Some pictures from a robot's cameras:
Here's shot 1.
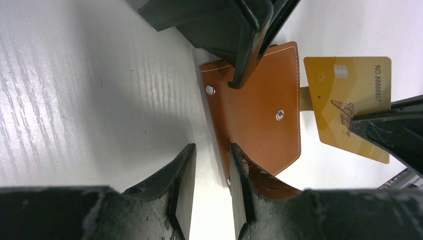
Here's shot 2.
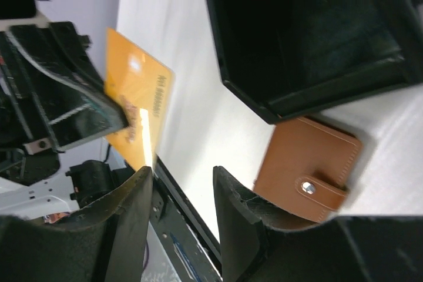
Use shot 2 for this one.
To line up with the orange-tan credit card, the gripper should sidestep left.
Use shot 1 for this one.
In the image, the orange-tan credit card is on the right.
